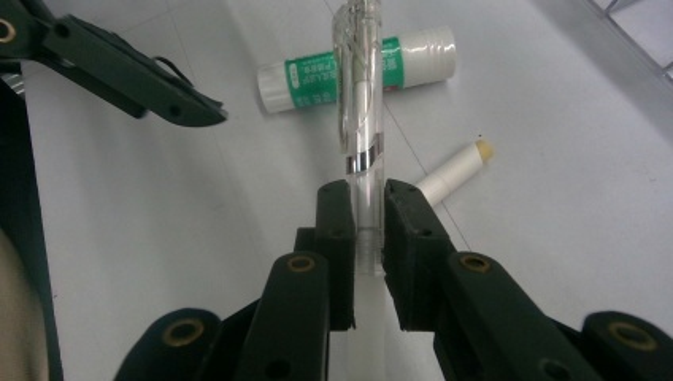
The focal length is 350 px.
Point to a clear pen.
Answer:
(361, 96)

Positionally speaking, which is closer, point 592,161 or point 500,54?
point 592,161

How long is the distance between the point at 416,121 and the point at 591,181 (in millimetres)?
85

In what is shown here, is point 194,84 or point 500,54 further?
point 194,84

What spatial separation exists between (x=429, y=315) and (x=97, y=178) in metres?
0.200

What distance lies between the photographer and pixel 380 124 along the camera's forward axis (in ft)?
0.298

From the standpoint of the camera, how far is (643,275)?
14.5cm

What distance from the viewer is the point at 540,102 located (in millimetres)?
172

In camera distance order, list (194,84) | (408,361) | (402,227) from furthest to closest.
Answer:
(194,84) > (408,361) > (402,227)

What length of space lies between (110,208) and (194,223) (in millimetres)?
52

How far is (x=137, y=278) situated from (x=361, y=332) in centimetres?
13.7

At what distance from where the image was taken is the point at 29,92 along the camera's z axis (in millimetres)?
219

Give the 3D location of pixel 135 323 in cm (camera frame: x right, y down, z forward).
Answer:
(-9.8, 6.6, 16.8)

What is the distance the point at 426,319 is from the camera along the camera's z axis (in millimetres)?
75

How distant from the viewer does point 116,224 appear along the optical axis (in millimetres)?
185

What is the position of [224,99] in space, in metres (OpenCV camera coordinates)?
(-0.064, -0.052, 0.199)

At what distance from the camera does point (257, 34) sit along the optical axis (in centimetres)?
20.9

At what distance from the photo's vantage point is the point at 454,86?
18.1 centimetres
